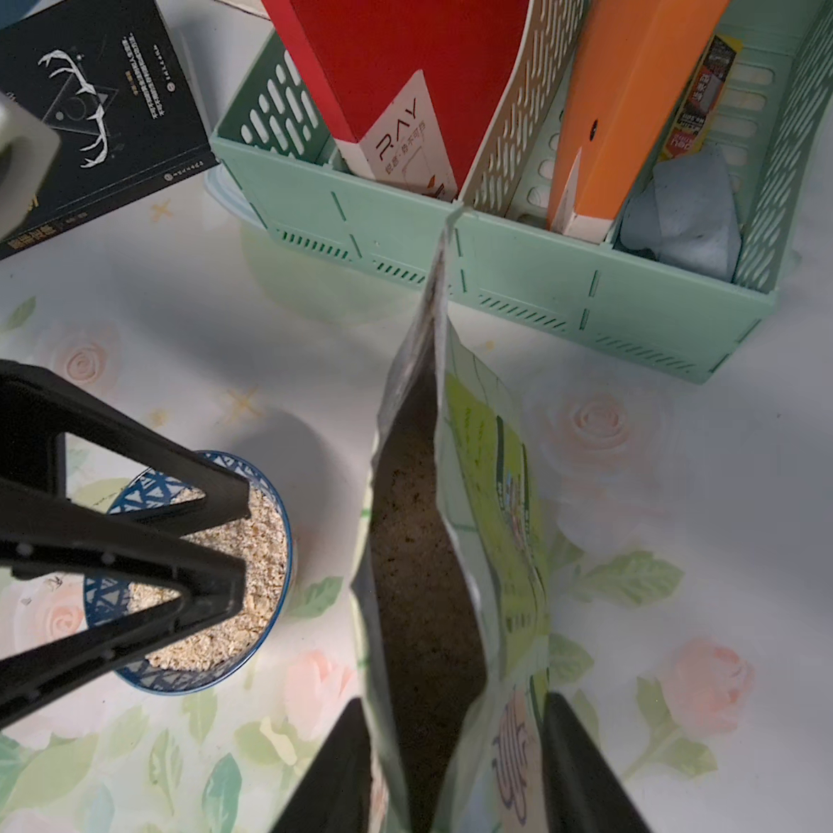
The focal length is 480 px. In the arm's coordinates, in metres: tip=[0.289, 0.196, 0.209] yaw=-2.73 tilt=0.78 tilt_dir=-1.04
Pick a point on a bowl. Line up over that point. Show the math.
Bowl: at (155, 678)
Spot straight below the gripper: (484, 642)
Error right in the picture ≈ -0.174 m
Error up in the picture ≈ -0.017 m
Picture right, in the arm's axes = (cos(yaw), sin(yaw)) = (cos(-2.73), sin(-2.73)) = (-0.916, -0.400)
Picture up, in the arm's axes = (-sin(yaw), cos(yaw)) = (0.400, -0.916)
Move = error right × picture right + error up × picture up = -0.174 × (-0.916, -0.400) + (-0.017) × (0.400, -0.916) = (0.153, 0.085) m
Goal = tip + move = (0.289, 0.196) + (0.153, 0.085) = (0.442, 0.281) m
Distance to move = √(0.153² + 0.085²) = 0.175 m
Lined up before the move (within 0.02 m)? 0.175 ≥ 0.02, so no
